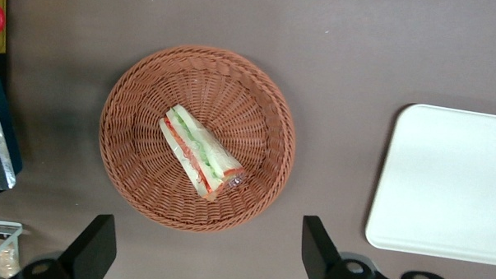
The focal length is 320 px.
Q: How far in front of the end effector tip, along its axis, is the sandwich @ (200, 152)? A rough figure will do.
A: Approximately 27 centimetres
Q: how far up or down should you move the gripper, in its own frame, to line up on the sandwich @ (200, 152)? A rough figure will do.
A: Down: 4 centimetres
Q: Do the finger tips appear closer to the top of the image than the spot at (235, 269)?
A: Yes
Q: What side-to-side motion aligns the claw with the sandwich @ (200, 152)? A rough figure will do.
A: Left: 3 centimetres
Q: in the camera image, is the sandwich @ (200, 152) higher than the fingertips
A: Yes
